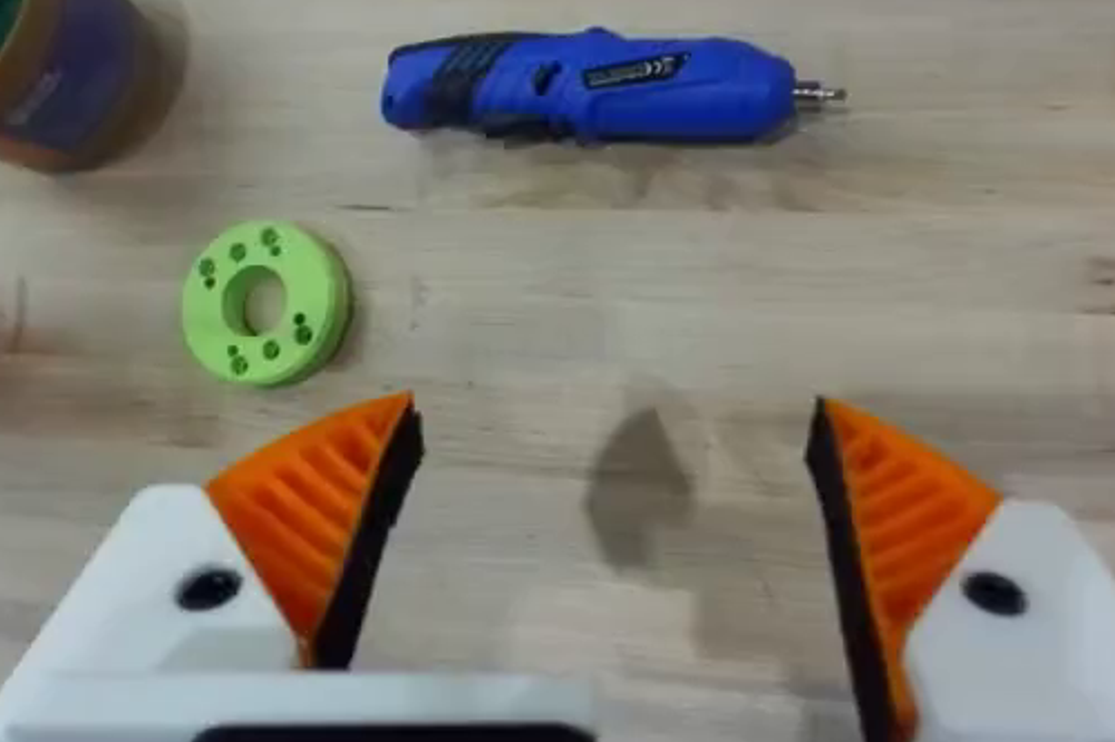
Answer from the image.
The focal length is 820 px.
What gripper opening do I need for the blue screwdriver @ column 587, row 88? Reply in plain English.
The blue screwdriver @ column 587, row 88: about 5.2 cm.
Looking at this photo, what's the depth of the blue screwdriver @ column 587, row 88? Reply in plain English.
That's 38.5 cm.
